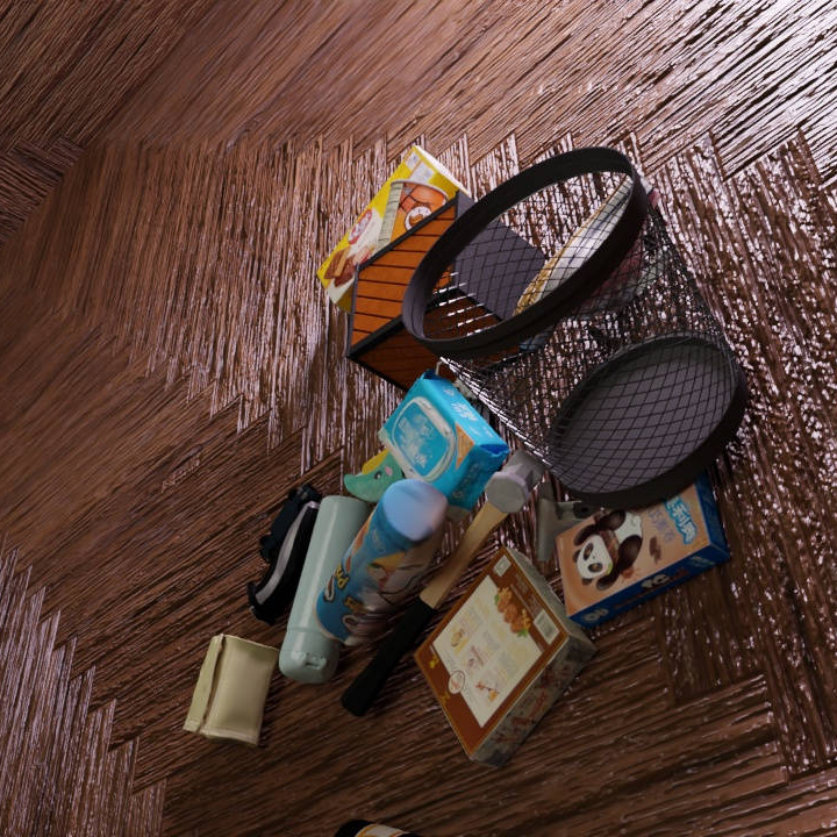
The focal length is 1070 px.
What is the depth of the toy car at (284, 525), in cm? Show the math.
Edges: (312, 485), (260, 554)
Real span across the view ≈ 11.0 cm
Apparent span = √((312 − 260)² + (554 − 485)²) = 86 px
Depth = focal length × real span ÷ apparent span = 1070 × 11.0 ÷ 86 = 136.9 cm
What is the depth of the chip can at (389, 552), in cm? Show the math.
Edges: (432, 486), (336, 639)
Real span across the view ≈ 18.2 cm
Apparent span = √((432 − 336)² + (639 − 486)²) = 181 px
Depth = focal length × real span ÷ apparent span = 1070 × 18.2 ÷ 181 = 107.6 cm
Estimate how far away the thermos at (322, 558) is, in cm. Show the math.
Edges: (348, 496), (302, 683)
Real span across the view ≈ 21.8 cm
Apparent span = √((348 − 302)² + (683 − 496)²) = 193 px
Depth = focal length × real span ÷ apparent span = 1070 × 21.8 ÷ 193 = 120.9 cm
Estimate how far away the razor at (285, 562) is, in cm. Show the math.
Edges: (318, 505), (250, 608)
Real span across the view ≈ 15.1 cm
Apparent span = √((318 − 250)² + (608 − 505)²) = 123 px
Depth = focal length × real span ÷ apparent span = 1070 × 15.1 ÷ 123 = 131.4 cm
